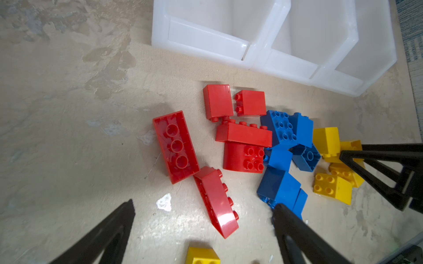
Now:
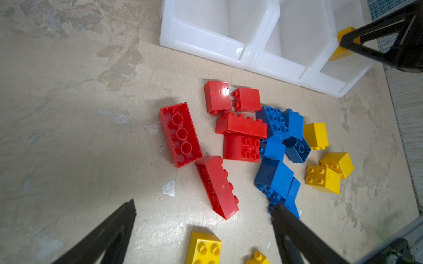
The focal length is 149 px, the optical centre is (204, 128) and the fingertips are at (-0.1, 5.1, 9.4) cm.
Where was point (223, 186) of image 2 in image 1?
[221, 203]
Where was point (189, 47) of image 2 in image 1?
[185, 48]
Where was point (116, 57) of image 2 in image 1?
[105, 61]
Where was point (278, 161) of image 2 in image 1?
[284, 172]
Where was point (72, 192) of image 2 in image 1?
[60, 211]
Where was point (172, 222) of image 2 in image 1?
[168, 238]
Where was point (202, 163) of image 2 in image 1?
[199, 177]
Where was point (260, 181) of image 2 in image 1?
[264, 192]
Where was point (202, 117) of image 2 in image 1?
[200, 124]
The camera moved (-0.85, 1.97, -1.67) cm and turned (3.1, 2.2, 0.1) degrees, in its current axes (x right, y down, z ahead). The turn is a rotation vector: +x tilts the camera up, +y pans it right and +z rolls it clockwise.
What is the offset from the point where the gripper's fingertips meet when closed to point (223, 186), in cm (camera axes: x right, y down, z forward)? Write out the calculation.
In image 1: (221, 203)
Lens distortion: small
With the camera's turn undone = (221, 203) rotated by (-3.1, -2.2, -0.1) degrees = (216, 213)
Shift in y = 213 - 186 = 27 px
Pixels from centre = 213 - 128 = 85 px
Depth = (focal length * move down - pixels from centre * move ahead) / shift = (149 * 1.97 - 85 * (-1.67)) / 27 = (293.53 - (-141.95)) / 27 = 435.48 / 27 = 16.1 cm
Right of the camera ~ 2.0 cm
Down from the camera ~ 6.0 cm
From the fingertips = (right, down, depth) - fingertips = (2.0, 6.0, 16.1) - (-0.1, 5.1, 9.4) = (2.1, 0.9, 6.7) cm
Would closing now pinch that exact spot? no
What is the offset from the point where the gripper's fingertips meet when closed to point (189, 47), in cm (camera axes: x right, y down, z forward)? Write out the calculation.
In image 1: (185, 48)
Lens distortion: small, but non-square pixels can throw off triangulation
Estimated depth ~ 17.7 cm
Right of the camera ~ -1.8 cm
Down from the camera ~ -9.0 cm
From the fingertips = (right, down, depth) - fingertips = (-1.8, -9.0, 17.7) - (-0.1, 5.1, 9.4) = (-1.7, -14.1, 8.3) cm
Would closing now pinch that exact spot? no
